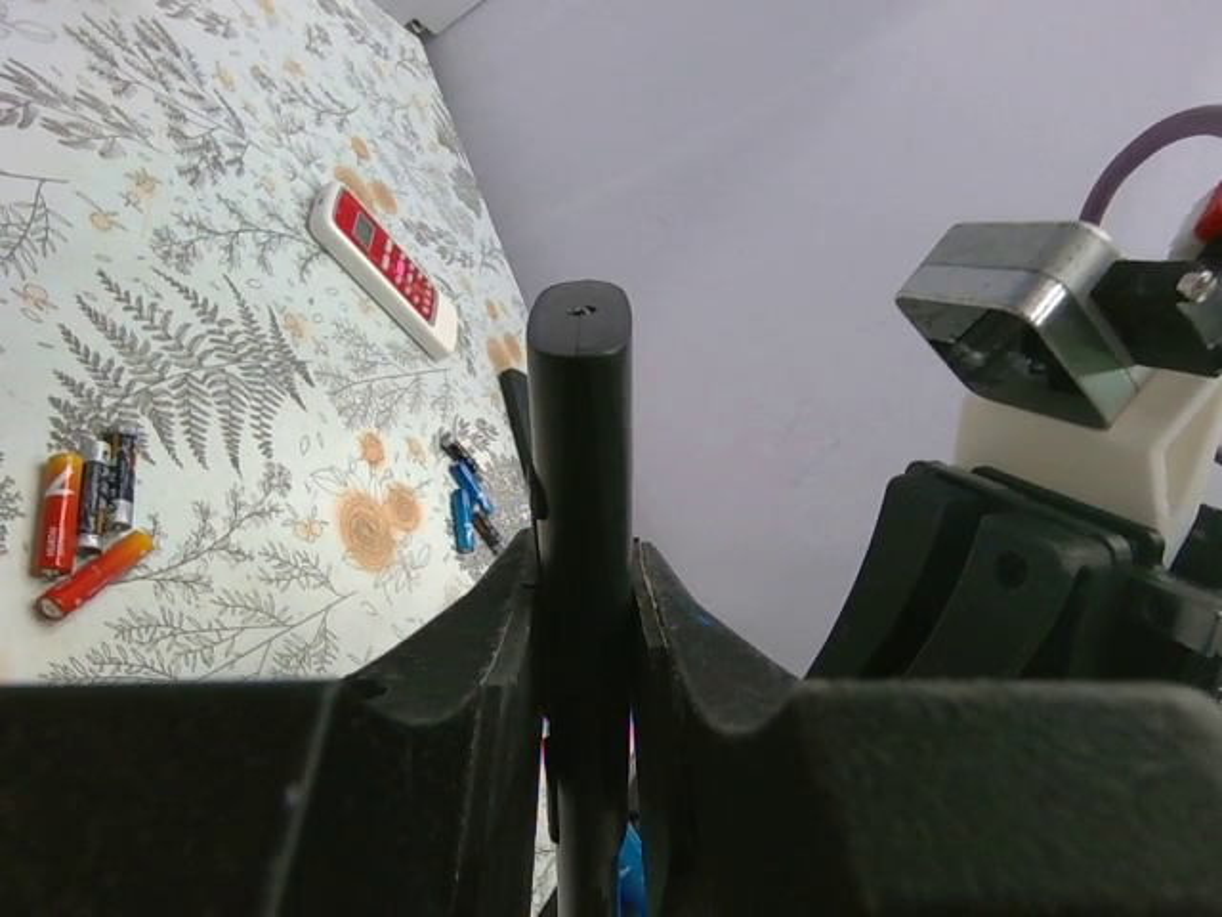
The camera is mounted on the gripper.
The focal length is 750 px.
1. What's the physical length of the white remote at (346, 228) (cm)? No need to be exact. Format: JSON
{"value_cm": 13}
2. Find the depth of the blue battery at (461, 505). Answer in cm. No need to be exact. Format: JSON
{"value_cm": 49}
